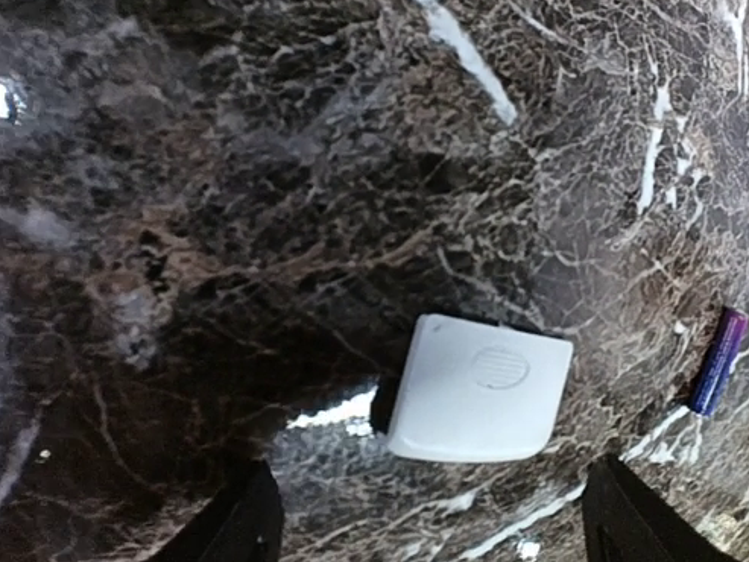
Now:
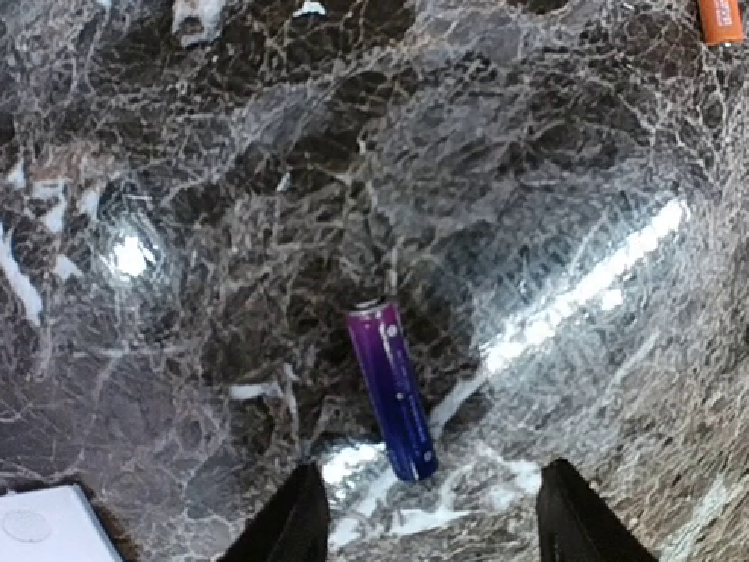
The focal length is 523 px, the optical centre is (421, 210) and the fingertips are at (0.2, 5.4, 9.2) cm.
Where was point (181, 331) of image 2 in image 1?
[684, 275]
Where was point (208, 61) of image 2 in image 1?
out of view
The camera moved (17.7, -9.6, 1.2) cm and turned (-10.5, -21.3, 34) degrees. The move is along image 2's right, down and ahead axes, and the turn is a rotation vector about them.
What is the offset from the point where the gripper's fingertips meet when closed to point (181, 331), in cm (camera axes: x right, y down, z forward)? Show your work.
In image 1: (684, 275)
Lens distortion: too large to triangulate
Depth ≈ 10.1 cm
Right of the camera ≈ -5.1 cm
Down from the camera ≈ 2.6 cm
Offset = (right, down, depth) - fingertips = (-5.1, 2.6, 10.1) - (0.2, 5.4, 9.2) = (-5.3, -2.8, 0.9) cm
Between the fingers? no
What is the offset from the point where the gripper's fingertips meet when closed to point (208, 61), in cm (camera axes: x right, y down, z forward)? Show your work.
In image 1: out of view, so can't triangulate
Depth ≈ 9.5 cm
Right of the camera ≈ -4.2 cm
Down from the camera ≈ -3.0 cm
Offset = (right, down, depth) - fingertips = (-4.2, -3.0, 9.5) - (0.2, 5.4, 9.2) = (-4.4, -8.4, 0.3) cm
Between the fingers? no
